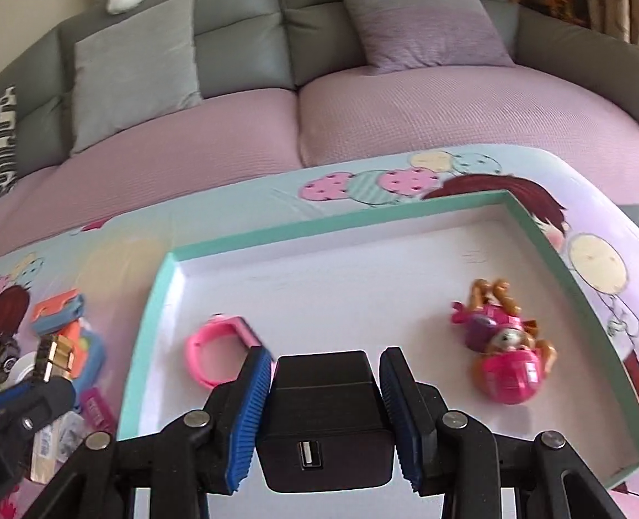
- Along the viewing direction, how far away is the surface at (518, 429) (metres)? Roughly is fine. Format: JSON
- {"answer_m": 0.15}
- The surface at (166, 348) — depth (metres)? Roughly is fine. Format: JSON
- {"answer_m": 0.23}
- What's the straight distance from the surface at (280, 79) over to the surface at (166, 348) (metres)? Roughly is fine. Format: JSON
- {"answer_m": 0.85}
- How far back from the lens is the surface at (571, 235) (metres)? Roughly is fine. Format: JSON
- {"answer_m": 0.23}
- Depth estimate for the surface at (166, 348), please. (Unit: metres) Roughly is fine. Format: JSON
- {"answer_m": 0.23}
